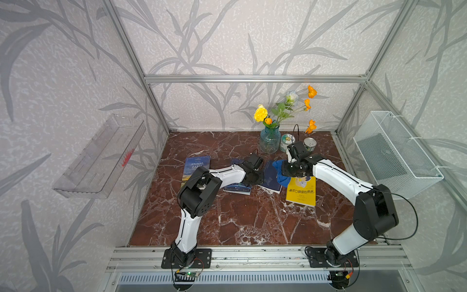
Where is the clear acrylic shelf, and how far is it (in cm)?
(95, 171), 68.6 cm
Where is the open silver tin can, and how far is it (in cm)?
(309, 145), 109.0 cm
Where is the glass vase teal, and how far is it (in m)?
(269, 140), 1.030 m
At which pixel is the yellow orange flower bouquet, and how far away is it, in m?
(281, 110), 0.946 m
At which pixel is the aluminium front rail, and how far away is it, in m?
(381, 258), 0.771 m
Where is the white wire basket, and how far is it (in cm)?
(411, 174), 59.6 cm
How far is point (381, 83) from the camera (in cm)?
89.2
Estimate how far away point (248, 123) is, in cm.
124.0
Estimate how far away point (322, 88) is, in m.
1.038
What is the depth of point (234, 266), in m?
0.744
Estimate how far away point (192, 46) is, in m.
0.854
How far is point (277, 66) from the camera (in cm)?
93.8
